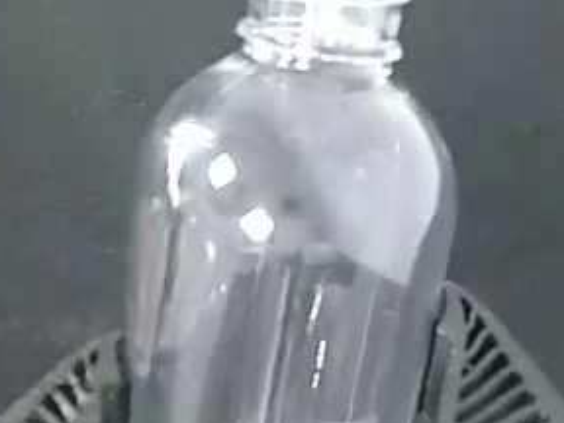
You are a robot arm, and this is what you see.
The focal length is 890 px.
**How far away does point (188, 22) sit from the point where this was shot? (in m) No need to be exact.**
0.32 m

**From where this photo was taken, how far away is point (77, 326)? (in m) No need to be exact.**
0.28 m

**I'd like to know the distance between point (20, 300) and point (465, 77). (in m) No need to be exact.**
0.16 m

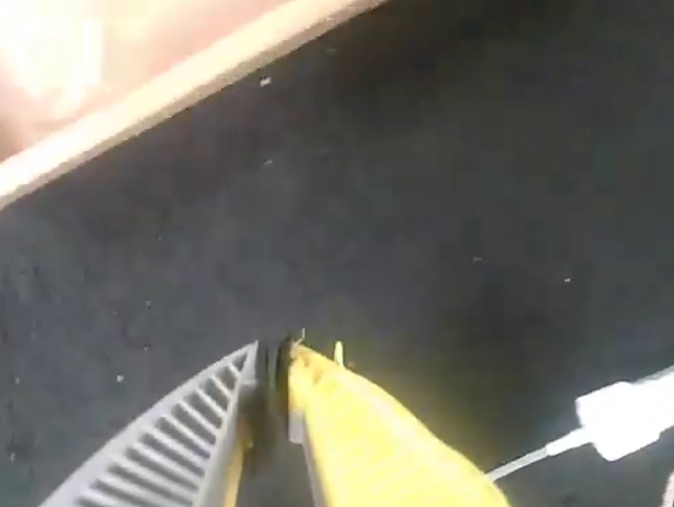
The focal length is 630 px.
**How far away does the cardboard box seen at (183, 83) sit from the point where this was shot? (in m) No need to be exact.**
0.20 m

**From where this photo was taken, how far away is point (602, 456)? (in m) No need to be exact.**
0.23 m

**I'd like to know the distance between point (428, 335) and the cardboard box seen at (183, 83). (in m) No need to be exact.**
0.12 m

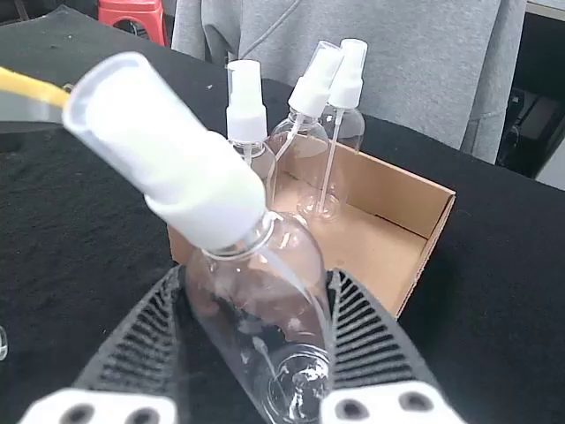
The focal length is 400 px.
**How far away does point (173, 217) sit from the point where this was shot? (in m) No need to be exact.**
0.09 m

**From where this photo was taken, how far away is point (511, 176)? (in m) No need to be exact.**
0.40 m

**I'd like to know the distance between the capped bottle seen at (265, 309) and point (173, 217). (in m) No need to be exact.**
0.04 m

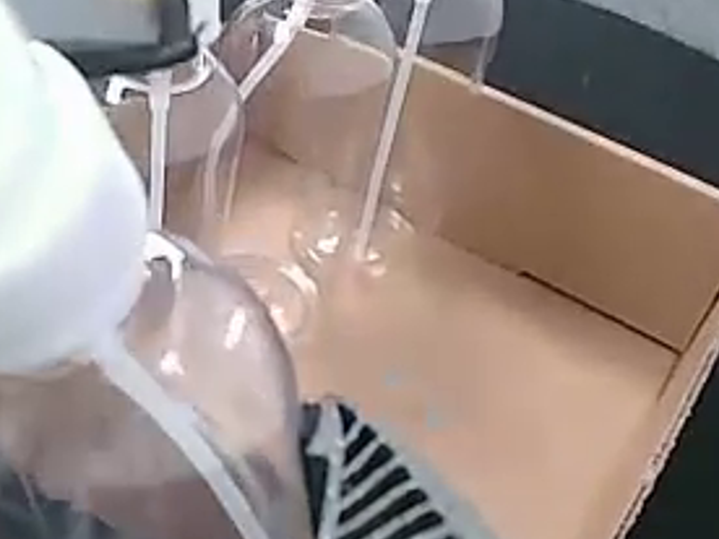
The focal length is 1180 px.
**How far away does point (592, 152) sit from the point where this was shot? (in m) No need to be exact.**
0.33 m

**From where this photo was taken, how far away is point (259, 384)? (in m) No need to be exact.**
0.12 m

**I'd like to know the distance between point (623, 368) and point (595, 243). (in m) No need to be exact.**
0.04 m

